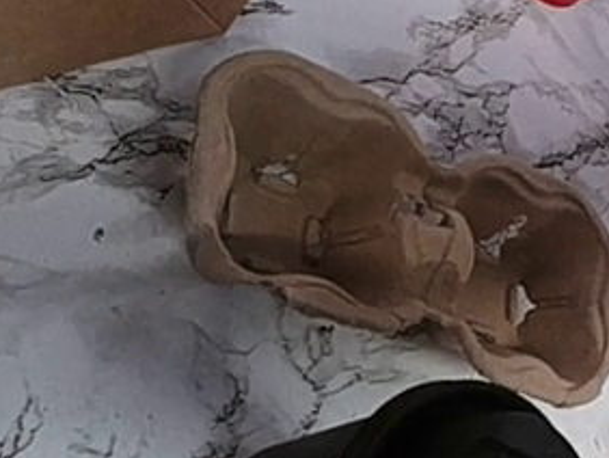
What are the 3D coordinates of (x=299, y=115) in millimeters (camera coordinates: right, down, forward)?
(-2, -43, 277)

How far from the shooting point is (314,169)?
0.300 m

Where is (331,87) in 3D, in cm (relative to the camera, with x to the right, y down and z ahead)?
(1.0, -5.4, 27.6)

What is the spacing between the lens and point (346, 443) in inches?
6.75

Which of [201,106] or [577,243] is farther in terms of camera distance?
[577,243]

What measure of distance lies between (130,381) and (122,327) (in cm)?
1.9

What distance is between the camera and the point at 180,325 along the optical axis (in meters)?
0.263

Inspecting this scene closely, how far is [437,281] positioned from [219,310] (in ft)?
0.282

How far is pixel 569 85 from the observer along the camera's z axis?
1.446 feet

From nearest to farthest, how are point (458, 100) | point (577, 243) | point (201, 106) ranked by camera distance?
point (201, 106), point (577, 243), point (458, 100)

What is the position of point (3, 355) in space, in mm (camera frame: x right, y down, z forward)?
(-101, 39, 227)

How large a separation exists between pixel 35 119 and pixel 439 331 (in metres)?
0.187

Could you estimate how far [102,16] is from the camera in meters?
0.244

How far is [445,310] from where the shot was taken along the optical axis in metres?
0.289

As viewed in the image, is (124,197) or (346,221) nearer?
(124,197)

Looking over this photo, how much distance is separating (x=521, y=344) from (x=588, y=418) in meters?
0.069

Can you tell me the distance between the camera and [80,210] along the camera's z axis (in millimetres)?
256

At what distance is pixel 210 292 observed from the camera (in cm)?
27.3

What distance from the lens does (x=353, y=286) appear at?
287mm

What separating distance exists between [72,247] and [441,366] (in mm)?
169

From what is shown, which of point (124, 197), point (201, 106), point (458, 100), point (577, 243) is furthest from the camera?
point (458, 100)

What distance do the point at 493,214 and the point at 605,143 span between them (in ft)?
0.548

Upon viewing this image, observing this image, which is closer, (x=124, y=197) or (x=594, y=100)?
(x=124, y=197)
